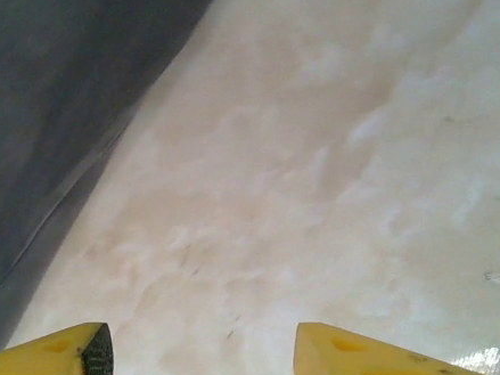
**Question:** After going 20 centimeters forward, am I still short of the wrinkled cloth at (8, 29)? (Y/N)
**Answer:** N

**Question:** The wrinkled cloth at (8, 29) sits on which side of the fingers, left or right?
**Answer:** left

